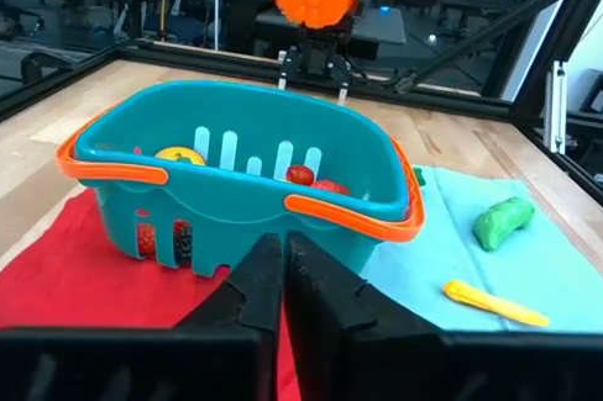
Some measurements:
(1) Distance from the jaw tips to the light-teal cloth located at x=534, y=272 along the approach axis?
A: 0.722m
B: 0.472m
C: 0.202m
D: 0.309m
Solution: C
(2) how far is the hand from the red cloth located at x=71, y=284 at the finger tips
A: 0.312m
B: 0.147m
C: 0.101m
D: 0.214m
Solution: D
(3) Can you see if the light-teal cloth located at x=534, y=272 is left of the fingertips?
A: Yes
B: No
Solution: B
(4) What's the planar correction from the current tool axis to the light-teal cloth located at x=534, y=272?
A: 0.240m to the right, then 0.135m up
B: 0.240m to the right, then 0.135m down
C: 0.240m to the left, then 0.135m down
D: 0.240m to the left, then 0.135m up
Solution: B
